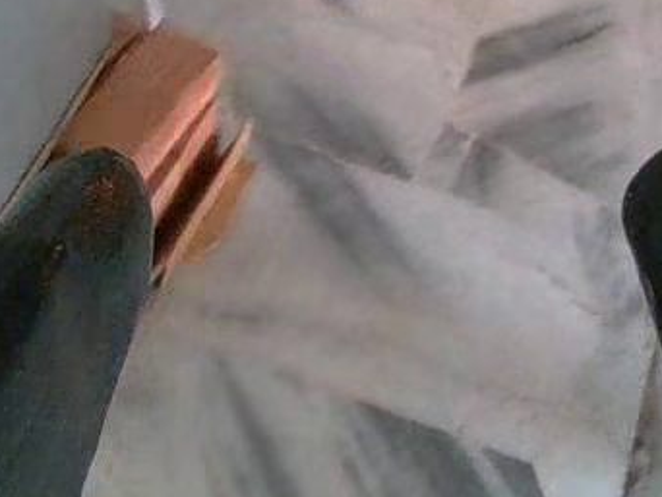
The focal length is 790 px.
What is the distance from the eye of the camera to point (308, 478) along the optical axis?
80.1 centimetres

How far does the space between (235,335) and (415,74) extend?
1.616ft

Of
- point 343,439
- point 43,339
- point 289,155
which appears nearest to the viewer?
point 43,339

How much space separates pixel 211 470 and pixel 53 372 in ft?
2.46

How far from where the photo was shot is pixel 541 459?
0.86m

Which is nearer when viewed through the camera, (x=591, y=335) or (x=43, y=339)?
(x=43, y=339)

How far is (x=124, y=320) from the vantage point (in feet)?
0.29

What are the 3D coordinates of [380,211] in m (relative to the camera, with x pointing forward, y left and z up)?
(0.980, -0.061, 0.047)

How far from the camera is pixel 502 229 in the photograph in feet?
3.29

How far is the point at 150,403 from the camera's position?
809 mm

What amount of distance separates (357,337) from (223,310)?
15.0cm

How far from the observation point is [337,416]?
83.8 centimetres

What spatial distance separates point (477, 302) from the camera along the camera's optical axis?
3.077 feet

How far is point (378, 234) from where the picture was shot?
96.2 cm

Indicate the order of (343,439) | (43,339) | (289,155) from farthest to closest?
1. (289,155)
2. (343,439)
3. (43,339)

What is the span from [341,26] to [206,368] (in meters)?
0.58

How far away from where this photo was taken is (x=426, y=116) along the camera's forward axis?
108.5cm

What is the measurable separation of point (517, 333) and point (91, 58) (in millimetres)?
560

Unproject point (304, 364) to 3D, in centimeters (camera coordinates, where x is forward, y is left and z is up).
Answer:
(86.0, 2.8, -12.3)

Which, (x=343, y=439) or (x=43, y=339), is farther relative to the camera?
(x=343, y=439)

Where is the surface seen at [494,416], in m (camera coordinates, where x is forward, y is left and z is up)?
(0.869, -0.176, -0.180)

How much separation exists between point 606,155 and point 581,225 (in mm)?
144
